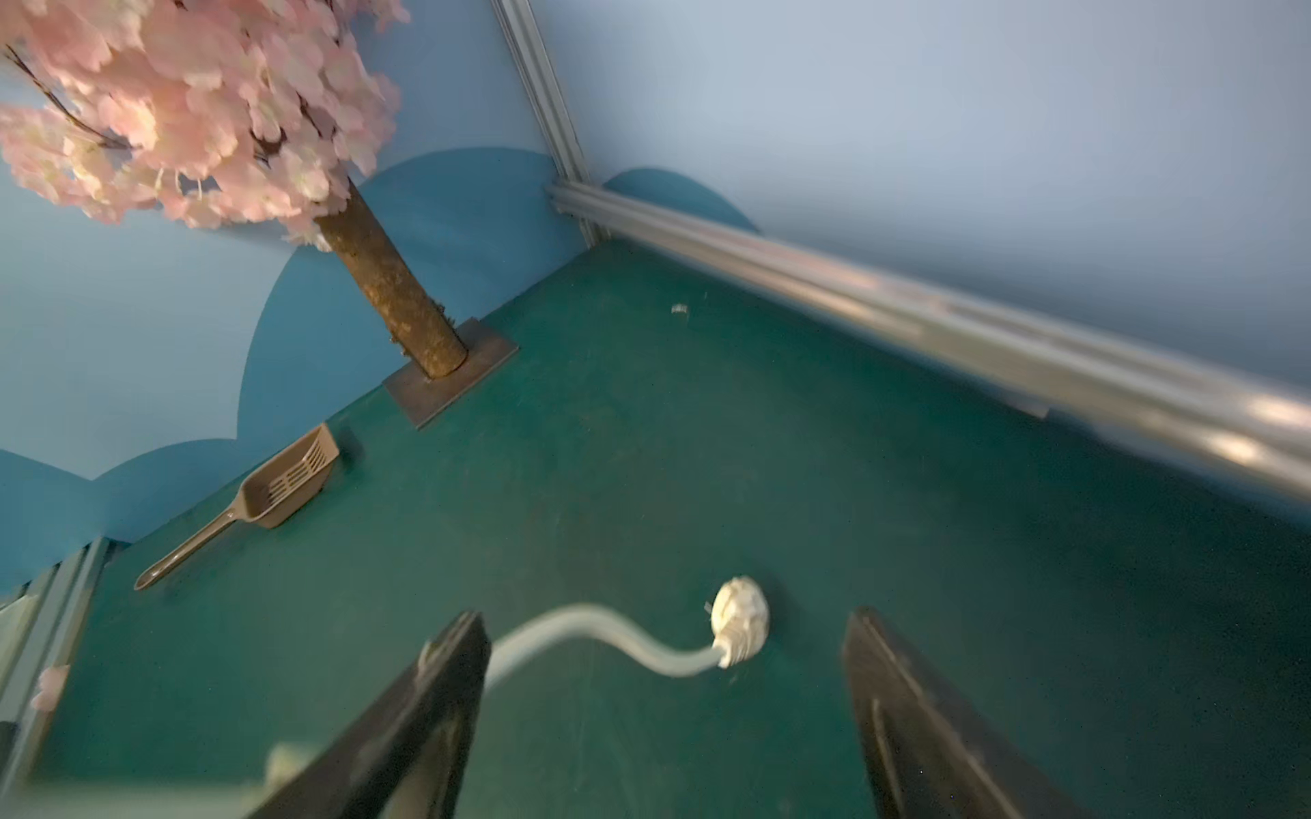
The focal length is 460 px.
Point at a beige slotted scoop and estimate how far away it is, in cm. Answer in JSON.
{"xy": [275, 490], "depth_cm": 52.3}
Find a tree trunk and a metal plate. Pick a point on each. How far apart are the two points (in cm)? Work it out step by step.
Tree trunk: at (357, 237), depth ≈ 47.7 cm
Metal plate: at (425, 396), depth ≈ 58.2 cm
Difference in the image plane ≈ 15.7 cm
Depth difference = 58.2 - 47.7 = 10.5 cm
Total distance = sqrt(difference in the image plane^2 + depth difference^2) = sqrt(15.7^2 + 10.5^2) = 18.9 cm
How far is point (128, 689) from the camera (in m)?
0.399
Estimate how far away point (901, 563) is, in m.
0.290
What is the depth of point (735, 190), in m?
0.487
